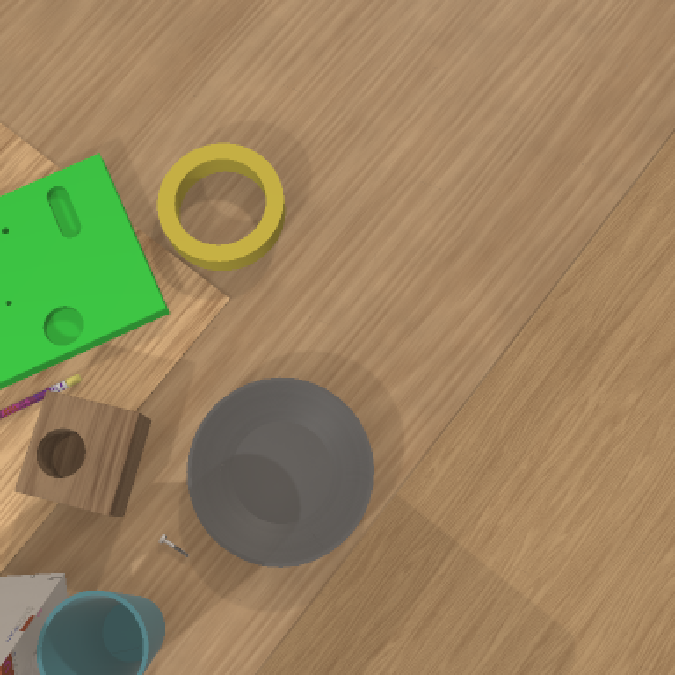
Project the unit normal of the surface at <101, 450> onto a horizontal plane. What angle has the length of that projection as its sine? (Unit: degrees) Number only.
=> 0
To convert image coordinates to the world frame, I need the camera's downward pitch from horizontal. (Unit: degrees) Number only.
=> 76
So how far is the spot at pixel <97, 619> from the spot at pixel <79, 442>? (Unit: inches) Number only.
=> 5
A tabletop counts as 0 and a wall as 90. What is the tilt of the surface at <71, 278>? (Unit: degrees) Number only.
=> 0
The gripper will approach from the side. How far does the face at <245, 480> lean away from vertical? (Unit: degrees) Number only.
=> 90
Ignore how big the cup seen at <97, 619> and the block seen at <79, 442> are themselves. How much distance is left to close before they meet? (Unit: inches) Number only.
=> 2
